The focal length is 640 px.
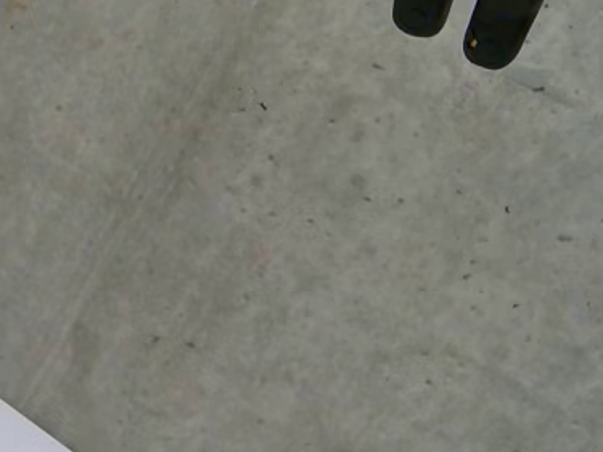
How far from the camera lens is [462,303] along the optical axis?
0.636 meters

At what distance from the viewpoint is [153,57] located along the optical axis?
69.4cm

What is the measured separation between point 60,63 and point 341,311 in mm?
425

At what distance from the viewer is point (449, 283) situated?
2.096 ft

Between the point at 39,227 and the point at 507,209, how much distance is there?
49.9 cm

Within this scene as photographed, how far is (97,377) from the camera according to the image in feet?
2.209

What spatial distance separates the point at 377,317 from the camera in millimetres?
644

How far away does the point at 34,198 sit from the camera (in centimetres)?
69.8

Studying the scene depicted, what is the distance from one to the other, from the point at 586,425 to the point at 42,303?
0.562 m

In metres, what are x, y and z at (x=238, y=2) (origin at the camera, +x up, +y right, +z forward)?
(0.246, -0.069, 0.687)

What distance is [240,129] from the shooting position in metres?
0.676

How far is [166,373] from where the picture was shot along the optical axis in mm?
665

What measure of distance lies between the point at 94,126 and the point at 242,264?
23.3 cm

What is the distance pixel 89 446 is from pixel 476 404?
40.2 cm

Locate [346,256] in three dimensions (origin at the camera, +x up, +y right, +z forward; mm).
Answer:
(-30, 44, 652)

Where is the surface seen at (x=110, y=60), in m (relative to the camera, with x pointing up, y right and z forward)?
(0.190, -0.218, 0.699)

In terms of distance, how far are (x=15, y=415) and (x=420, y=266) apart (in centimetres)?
46.2

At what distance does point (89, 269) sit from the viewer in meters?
0.684
